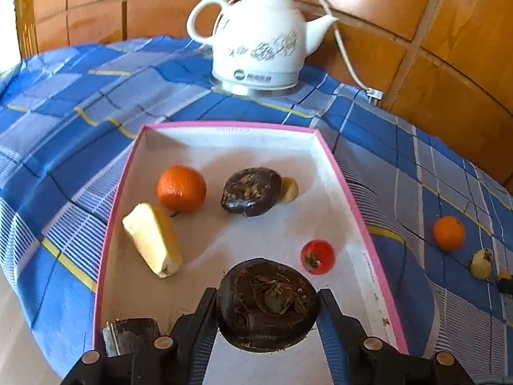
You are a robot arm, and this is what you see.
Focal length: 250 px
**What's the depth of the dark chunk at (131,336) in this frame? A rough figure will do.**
11 cm

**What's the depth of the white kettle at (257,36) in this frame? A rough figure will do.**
28 cm

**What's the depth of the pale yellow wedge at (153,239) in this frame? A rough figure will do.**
15 cm

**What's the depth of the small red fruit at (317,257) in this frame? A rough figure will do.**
17 cm

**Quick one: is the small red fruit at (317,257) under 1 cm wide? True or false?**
False

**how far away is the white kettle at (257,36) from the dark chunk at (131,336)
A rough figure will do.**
37 cm

